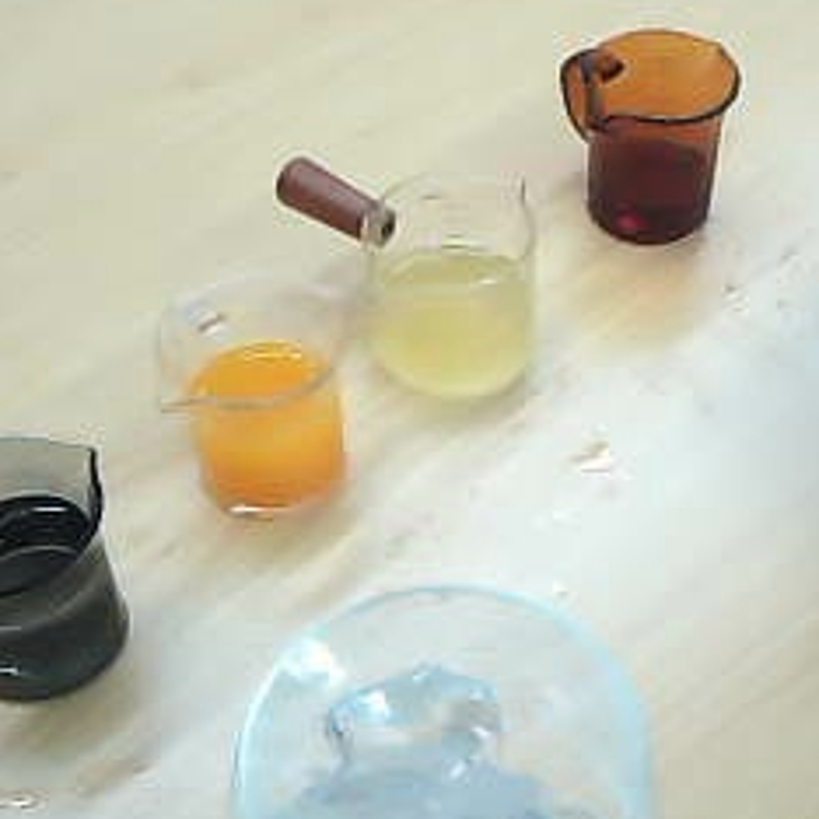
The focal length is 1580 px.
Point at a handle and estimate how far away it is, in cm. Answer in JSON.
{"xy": [306, 187], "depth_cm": 57.6}
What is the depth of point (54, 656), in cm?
47.2
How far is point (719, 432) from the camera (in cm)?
56.0
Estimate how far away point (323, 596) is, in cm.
51.2
